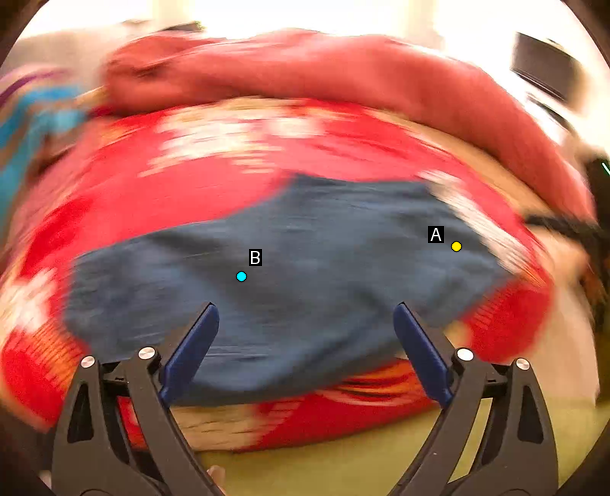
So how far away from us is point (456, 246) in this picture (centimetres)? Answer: Approx. 24.6 cm.
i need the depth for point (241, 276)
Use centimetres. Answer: Approx. 19.1 cm.
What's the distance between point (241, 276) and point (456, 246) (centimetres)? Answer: Approx. 24.7 cm.
